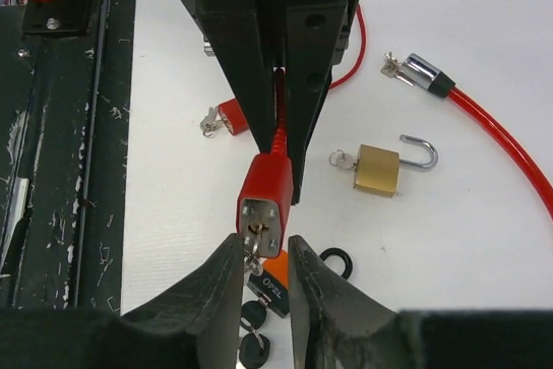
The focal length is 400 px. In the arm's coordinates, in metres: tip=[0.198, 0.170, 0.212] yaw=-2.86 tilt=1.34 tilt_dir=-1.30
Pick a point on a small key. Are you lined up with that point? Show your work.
Small key: pixel (253, 356)
Where the gripper would land, going straight down: (263, 253)
Offset right in the picture ≈ 0.002 m
Offset up in the picture ≈ -0.022 m
Picture right, in the arm's axes = (cos(yaw), sin(yaw)) = (cos(-2.86), sin(-2.86)) = (-0.961, -0.278)
Picture up, in the arm's axes = (-sin(yaw), cos(yaw)) = (0.278, -0.961)
Move = offset right × picture right + offset up × picture up = 0.002 × (-0.961, -0.278) + (-0.022) × (0.278, -0.961) = (-0.008, 0.021) m
Goal = tip + move = (0.198, 0.170) + (-0.008, 0.021) = (0.190, 0.191) m
Length of the move = √((-0.008)² + 0.021²) = 0.022 m
Lined up (within 0.02 m)? 0.022 ≥ 0.02, so no
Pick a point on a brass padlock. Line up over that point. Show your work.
Brass padlock: pixel (377, 165)
Where the gripper would land, going straight down: (263, 253)
Offset right in the picture ≈ 0.119 m
Offset up in the picture ≈ 0.153 m
Picture right, in the arm's axes = (cos(yaw), sin(yaw)) = (cos(-2.86), sin(-2.86)) = (-0.961, -0.278)
Picture up, in the arm's axes = (-sin(yaw), cos(yaw)) = (0.278, -0.961)
Move = offset right × picture right + offset up × picture up = 0.119 × (-0.961, -0.278) + 0.153 × (0.278, -0.961) = (-0.072, -0.180) m
Goal = tip + move = (0.198, 0.170) + (-0.072, -0.180) = (0.126, -0.010) m
Length of the move = √((-0.072)² + (-0.180)²) = 0.194 m
Lined up already (within 0.02 m)? 0.194 ≥ 0.02, so no
